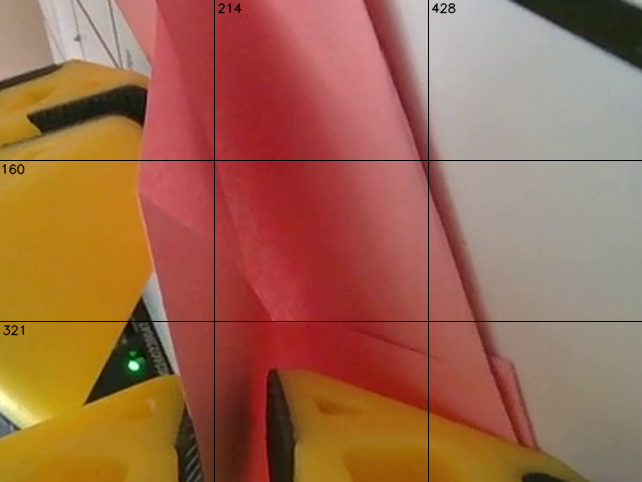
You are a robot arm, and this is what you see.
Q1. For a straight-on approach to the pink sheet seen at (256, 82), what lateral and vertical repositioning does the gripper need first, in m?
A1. right: 0.003 metres, then up: 0.041 metres

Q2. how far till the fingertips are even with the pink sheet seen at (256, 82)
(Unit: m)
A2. 0.017 metres

